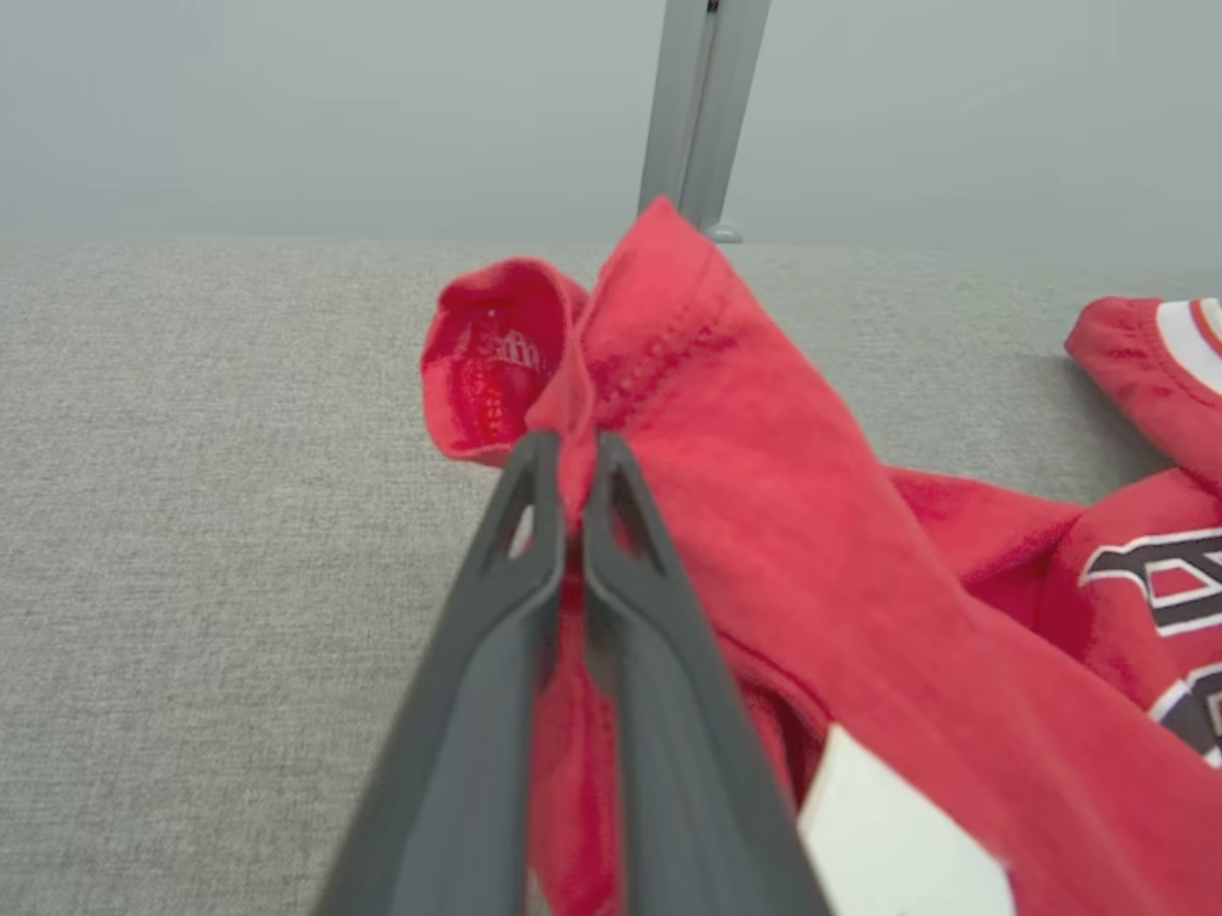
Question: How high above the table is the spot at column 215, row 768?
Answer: It's 0.0 centimeters up.

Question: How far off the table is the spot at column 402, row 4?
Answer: It's 2.9 centimeters up.

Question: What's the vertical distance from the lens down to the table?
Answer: The camera is at 17.1 centimeters.

